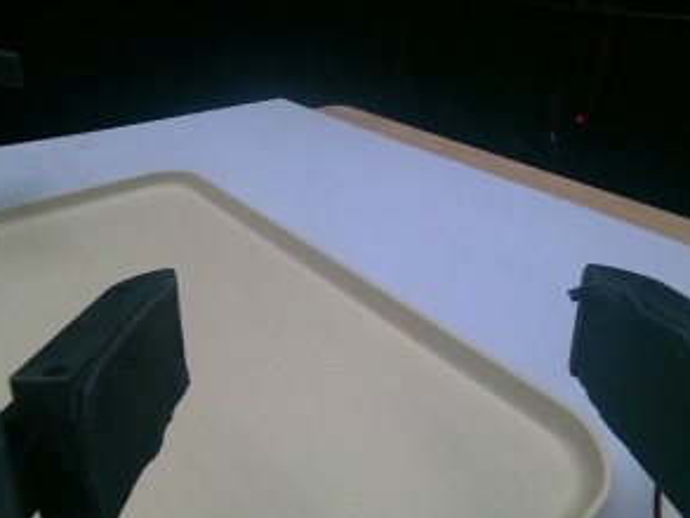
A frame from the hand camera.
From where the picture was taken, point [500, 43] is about 61.0 inches away.
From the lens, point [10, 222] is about 14.0 inches away.
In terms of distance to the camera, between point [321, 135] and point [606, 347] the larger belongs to point [321, 135].
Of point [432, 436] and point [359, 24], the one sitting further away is point [359, 24].
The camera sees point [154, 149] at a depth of 19.6 inches.
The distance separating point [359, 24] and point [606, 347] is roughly 47.3 inches.
